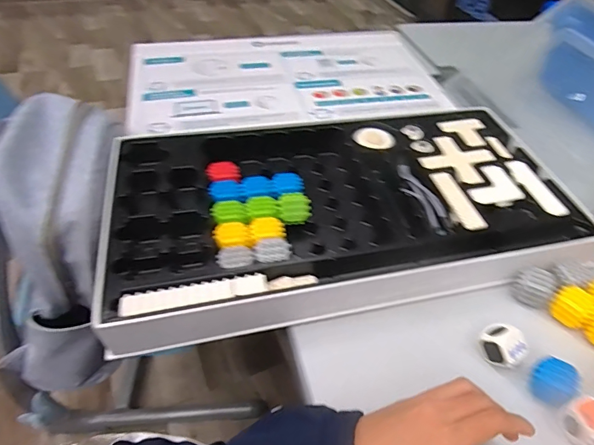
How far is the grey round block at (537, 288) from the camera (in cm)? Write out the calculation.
Endpoints: (514, 276), (552, 297)
True span ≈ 4.8 cm
Span in the image = √((552 - 514)² + (297 - 276)²) = 43 px
Focal length ≈ 430 px
Depth = focal length · true span / span in the image = 430 · 4.8 / 43 = 48.0 cm
